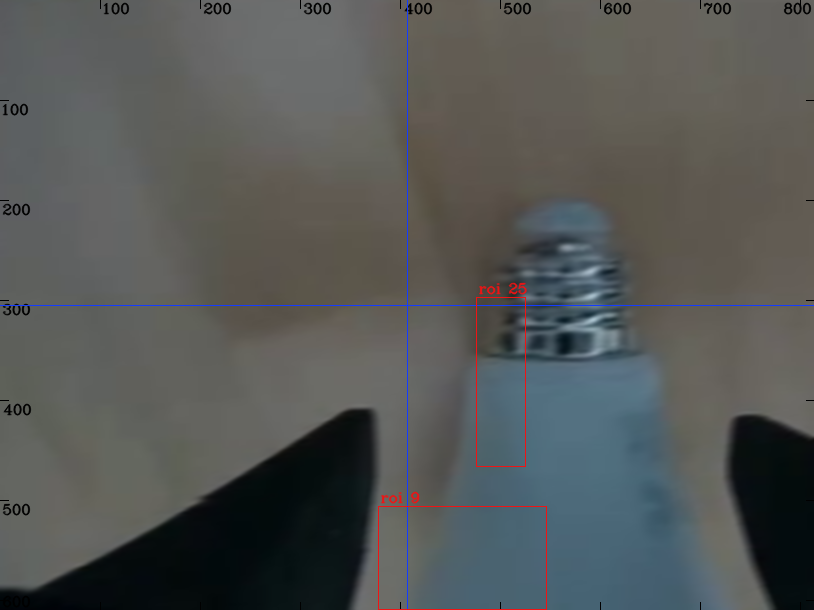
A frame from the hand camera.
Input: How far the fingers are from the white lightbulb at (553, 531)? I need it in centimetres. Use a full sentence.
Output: Measured at the fingertips, my distance to the white lightbulb at (553, 531) is 1.6 cm.
